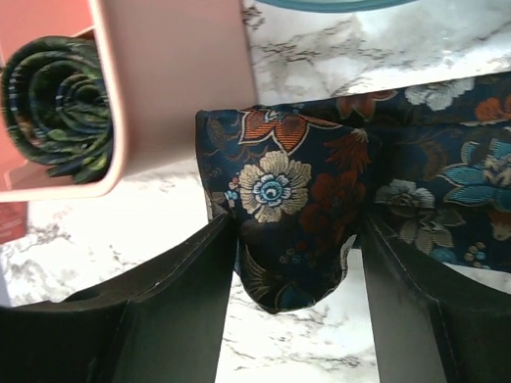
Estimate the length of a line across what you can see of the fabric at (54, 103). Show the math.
Real span ≈ 5.4 cm
Opposite edges: (42, 37), (67, 174)
Span in the image = √((67 - 42)² + (174 - 37)²) = 139 px
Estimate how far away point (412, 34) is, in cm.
15.3
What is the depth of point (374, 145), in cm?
14.1
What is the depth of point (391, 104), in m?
0.16
